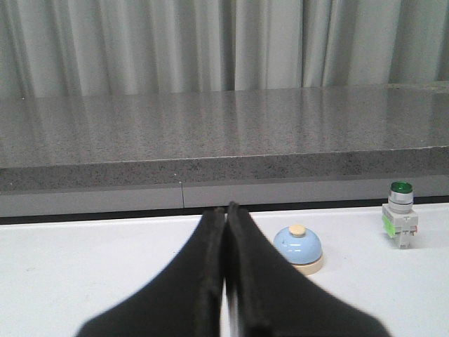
Figure out the length of the green-capped switch.
A: 54 millimetres
B: 135 millimetres
C: 85 millimetres
D: 34 millimetres
C
What's the camera's distance to the bell?
A: 402 millimetres
B: 826 millimetres
C: 196 millimetres
D: 1695 millimetres
A
From this vantage point, how far off is the green-capped switch?
A: 756 millimetres
B: 431 millimetres
C: 140 millimetres
D: 246 millimetres
B
